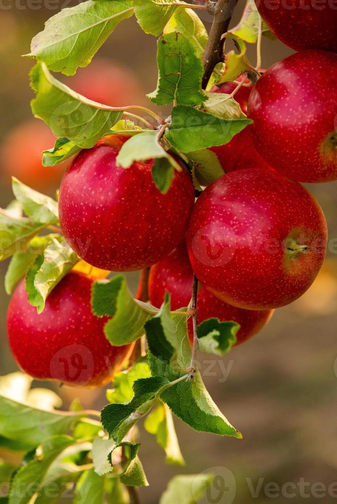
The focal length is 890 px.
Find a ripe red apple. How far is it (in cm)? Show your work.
Pixel: (256, 239)
Edge pixels: (217, 180), (296, 299)
Size in the image = sqrt((296 - 217)^2 + (299 - 180)^2) = 143 px
Physical size ≈ 7.7 cm
Distance from the camera = focal length * physical size / size in the image = 890 * 7.7 / 143 = 47.9 cm
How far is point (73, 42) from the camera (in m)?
0.476
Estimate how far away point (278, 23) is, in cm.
46.7
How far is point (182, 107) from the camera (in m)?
0.442
